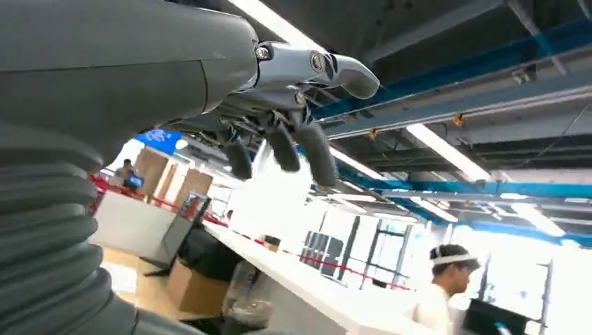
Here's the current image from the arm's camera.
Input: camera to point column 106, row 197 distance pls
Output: 1.21 metres
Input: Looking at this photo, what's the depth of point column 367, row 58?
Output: 2.32 metres
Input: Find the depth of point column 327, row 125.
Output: 3.30 metres
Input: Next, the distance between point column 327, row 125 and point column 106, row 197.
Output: 2.43 metres
